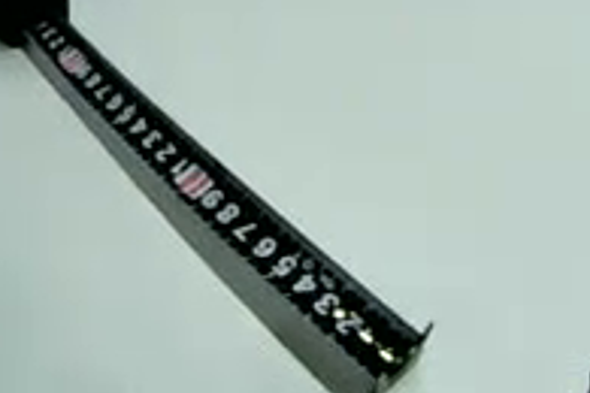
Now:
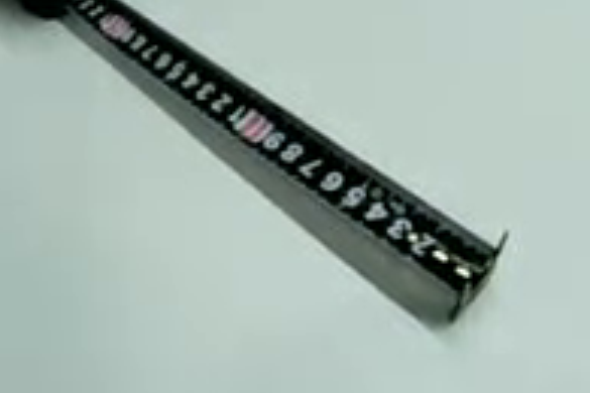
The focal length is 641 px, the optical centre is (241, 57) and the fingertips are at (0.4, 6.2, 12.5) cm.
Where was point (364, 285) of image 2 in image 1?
[289, 358]
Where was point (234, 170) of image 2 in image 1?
[172, 225]
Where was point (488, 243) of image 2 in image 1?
[414, 328]
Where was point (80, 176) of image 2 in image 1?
[25, 217]
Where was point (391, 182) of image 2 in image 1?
[323, 255]
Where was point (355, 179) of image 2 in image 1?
[288, 248]
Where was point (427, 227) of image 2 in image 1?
[355, 305]
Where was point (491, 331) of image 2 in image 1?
out of view
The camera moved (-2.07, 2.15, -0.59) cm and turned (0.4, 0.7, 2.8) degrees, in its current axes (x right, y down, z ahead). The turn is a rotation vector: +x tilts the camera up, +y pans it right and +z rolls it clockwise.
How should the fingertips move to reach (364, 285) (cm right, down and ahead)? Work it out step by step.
Match in image 1: (289, 358)
Lens distortion: too large to triangulate
Depth by eye ≈ 18.3 cm
Right of the camera ≈ 3.7 cm
Down from the camera ≈ 6.9 cm
From the fingertips = (right, down, depth) − fingertips = (3.7, 6.9, 18.3) − (0.4, 6.2, 12.5) = (3.3, 0.7, 5.8) cm
If I closed now, would that point be between the fingertips? no
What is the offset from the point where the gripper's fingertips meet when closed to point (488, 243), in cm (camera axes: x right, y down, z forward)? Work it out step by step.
Match in image 1: (414, 328)
Lens distortion: too large to triangulate
Depth by eye ≈ 17.6 cm
Right of the camera ≈ 7.4 cm
Down from the camera ≈ 5.6 cm
From the fingertips = (right, down, depth) − fingertips = (7.4, 5.6, 17.6) − (0.4, 6.2, 12.5) = (7.0, -0.6, 5.1) cm
If I closed now, would that point be between the fingertips? no
